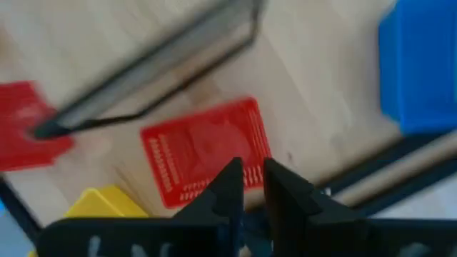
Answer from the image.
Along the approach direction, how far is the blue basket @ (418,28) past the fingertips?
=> 22.3 cm
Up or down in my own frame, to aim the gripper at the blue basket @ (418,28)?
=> Up
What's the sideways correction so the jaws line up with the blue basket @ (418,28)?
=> Right: 23.2 cm
